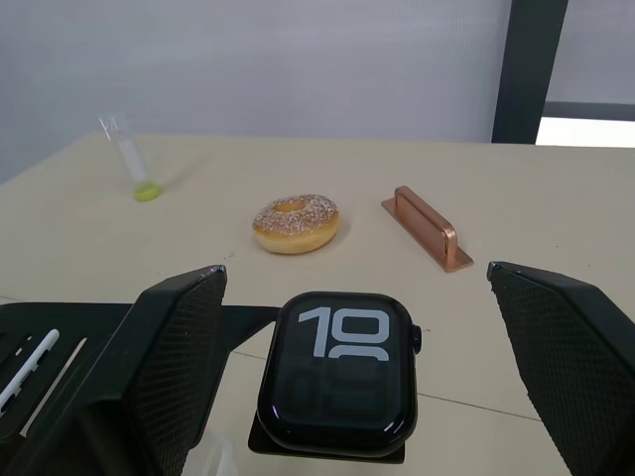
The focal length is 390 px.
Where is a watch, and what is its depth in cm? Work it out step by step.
Pixel: (338, 372)
Opposite edges: (333, 454), (344, 293)
Size in the image = sqrt((344 - 333)**2 + (454 - 293)**2) = 161 px
Actual size ~ 3.9 cm
Depth = focal length * actual size / size in the image = 390 * 3.9 / 161 = 9.4 cm
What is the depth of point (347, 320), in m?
0.10
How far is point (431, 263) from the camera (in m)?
0.37
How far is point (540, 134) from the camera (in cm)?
74.2
